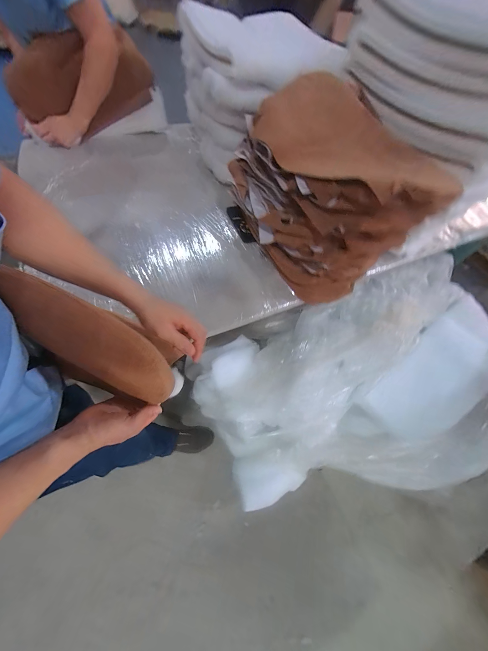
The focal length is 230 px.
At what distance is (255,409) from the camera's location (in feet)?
2.636

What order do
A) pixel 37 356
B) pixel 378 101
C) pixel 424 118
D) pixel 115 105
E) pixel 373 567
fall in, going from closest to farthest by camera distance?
pixel 37 356, pixel 424 118, pixel 378 101, pixel 115 105, pixel 373 567

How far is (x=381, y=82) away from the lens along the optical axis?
532mm

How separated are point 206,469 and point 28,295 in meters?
1.046

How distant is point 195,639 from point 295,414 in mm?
932

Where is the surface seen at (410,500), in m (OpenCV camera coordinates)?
(0.757, 0.799, 1.035)

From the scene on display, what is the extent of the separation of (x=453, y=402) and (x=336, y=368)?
1.503 ft

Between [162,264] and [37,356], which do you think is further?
[162,264]

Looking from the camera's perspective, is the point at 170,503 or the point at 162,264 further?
the point at 170,503

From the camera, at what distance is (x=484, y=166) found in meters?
0.458

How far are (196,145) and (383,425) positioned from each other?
131.1cm

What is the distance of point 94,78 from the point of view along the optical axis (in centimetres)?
70.4

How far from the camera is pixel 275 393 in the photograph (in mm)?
767

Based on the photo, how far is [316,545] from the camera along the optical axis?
3.198ft

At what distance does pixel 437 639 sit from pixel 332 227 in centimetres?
154.7

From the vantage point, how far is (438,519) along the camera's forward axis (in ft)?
3.234

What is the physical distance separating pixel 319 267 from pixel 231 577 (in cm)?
117.7

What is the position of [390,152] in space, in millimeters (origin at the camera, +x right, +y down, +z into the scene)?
(320, -379, 498)

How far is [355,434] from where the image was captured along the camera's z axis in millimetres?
835

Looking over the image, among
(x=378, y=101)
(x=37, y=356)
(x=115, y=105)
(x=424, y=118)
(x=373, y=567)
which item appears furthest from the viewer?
(x=373, y=567)

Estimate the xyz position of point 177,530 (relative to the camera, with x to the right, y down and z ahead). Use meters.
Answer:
(-0.277, 0.855, 0.946)

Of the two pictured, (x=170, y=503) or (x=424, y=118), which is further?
(x=170, y=503)

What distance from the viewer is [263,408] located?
2.596 ft
